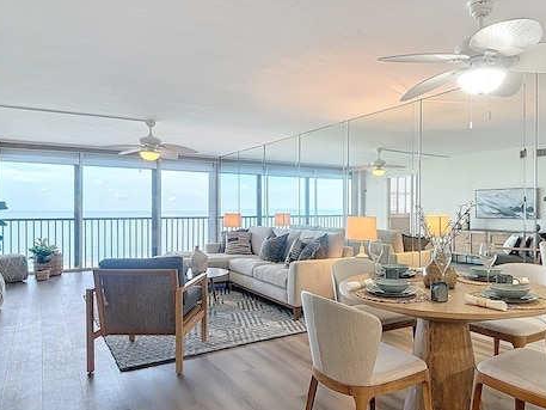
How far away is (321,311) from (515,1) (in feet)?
6.37

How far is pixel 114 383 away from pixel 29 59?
252 centimetres

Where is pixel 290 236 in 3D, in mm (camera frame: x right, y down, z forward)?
(281, 455, 5574)

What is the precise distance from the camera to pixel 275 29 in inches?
97.6

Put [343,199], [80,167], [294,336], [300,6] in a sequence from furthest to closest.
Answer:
[80,167], [343,199], [294,336], [300,6]

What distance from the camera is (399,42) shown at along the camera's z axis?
101 inches

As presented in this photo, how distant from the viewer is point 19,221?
758cm

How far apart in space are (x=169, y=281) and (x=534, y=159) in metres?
3.34

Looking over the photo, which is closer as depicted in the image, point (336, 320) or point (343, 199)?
point (336, 320)

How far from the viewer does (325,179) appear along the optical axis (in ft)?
23.6

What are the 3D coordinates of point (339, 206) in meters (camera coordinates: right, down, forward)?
(1.20, 0.02, 6.67)

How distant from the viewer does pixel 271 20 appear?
2.37 m

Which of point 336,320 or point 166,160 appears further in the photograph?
point 166,160

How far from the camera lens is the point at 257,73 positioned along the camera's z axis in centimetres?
332

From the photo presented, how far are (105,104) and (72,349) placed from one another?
260 centimetres

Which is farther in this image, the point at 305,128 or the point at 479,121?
the point at 305,128

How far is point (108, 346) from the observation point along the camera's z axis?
352cm

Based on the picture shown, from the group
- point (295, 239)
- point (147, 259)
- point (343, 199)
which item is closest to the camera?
point (147, 259)

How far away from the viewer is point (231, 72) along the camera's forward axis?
3.32 meters

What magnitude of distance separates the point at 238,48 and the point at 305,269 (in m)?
2.43

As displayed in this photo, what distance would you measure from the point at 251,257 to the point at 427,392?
424 centimetres

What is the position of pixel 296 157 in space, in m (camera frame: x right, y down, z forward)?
(0.47, -0.89, 7.16)

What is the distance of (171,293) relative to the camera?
2939 mm
